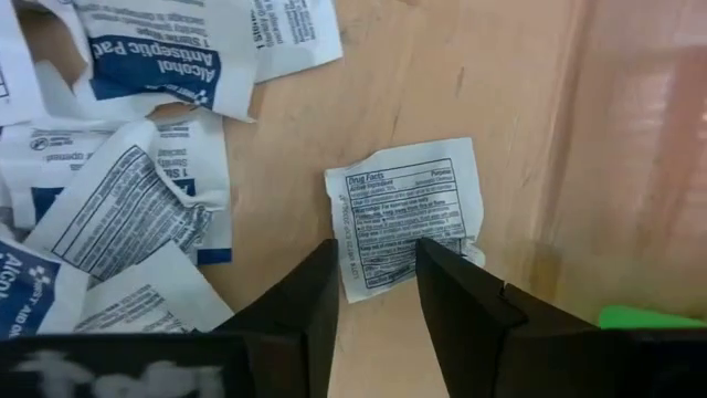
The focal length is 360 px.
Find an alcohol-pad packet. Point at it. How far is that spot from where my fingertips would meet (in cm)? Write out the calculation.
Where the fingertips would meet: pixel (385, 261), depth ≈ 10.9 cm
Alcohol-pad packet: pixel (122, 210), depth ≈ 10.2 cm
Forward = object depth − fingertip depth = 10.2 − 10.9 = -0.7 cm
Right of the fingertips ≈ -7.5 cm
Down from the fingertips ≈ -1.5 cm
Total distance = √(forward² + right² + down²) = √((-0.7)² + (-7.5)² + (-1.5)²) = 7.7 cm
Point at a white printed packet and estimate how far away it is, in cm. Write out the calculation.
Location: (405, 194)
Edges: (335, 232), (481, 204)
Apparent size = √((481 − 335)² + (232 − 204)²) = 149 px
True size ≈ 5.0 cm
Distance from the camera = focal length × true size ÷ apparent size = 360 × 5.0 ÷ 149 = 12.1 cm
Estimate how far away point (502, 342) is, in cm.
6.3
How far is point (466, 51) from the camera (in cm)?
12.1
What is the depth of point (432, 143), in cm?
11.8
